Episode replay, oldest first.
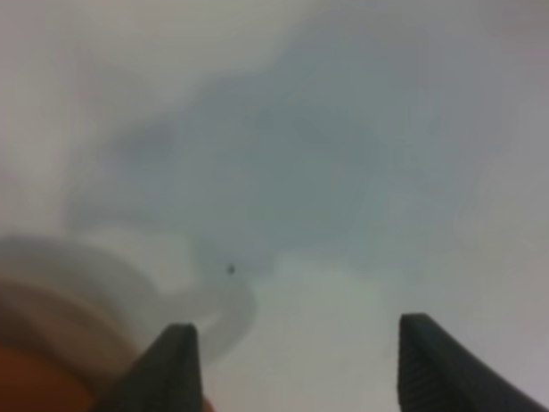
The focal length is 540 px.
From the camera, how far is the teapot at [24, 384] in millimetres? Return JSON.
{"estimate_mm": 163}

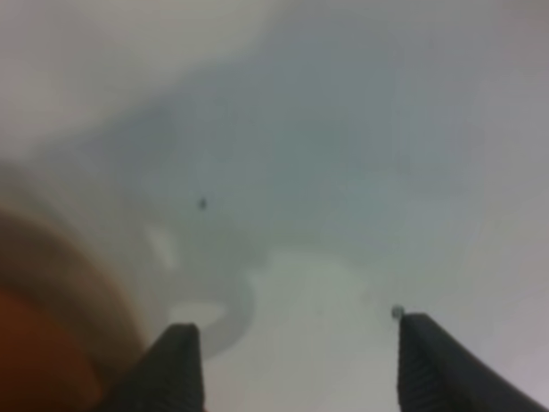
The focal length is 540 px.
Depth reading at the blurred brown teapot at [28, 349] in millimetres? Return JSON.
{"estimate_mm": 153}

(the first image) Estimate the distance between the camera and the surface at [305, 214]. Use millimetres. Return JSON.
{"estimate_mm": 174}

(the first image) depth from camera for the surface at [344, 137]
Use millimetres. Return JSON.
{"estimate_mm": 173}

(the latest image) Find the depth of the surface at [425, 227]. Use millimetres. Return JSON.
{"estimate_mm": 174}

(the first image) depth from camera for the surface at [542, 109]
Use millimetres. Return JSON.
{"estimate_mm": 185}

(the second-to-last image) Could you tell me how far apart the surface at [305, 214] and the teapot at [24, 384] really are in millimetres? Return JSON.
{"estimate_mm": 99}

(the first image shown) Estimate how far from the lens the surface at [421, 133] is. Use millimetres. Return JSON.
{"estimate_mm": 178}

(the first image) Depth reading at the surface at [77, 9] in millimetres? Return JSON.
{"estimate_mm": 154}

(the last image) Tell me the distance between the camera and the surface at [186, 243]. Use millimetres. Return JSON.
{"estimate_mm": 157}

